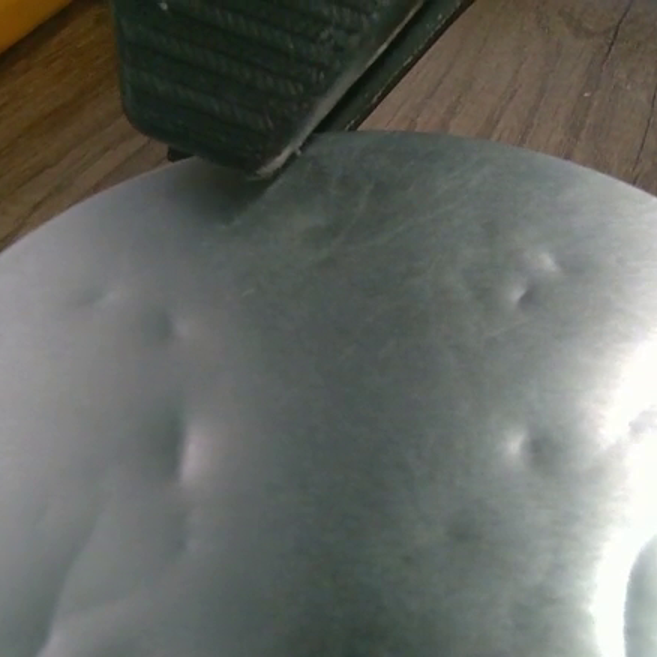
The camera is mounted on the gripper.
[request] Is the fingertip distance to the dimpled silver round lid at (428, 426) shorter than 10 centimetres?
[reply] yes
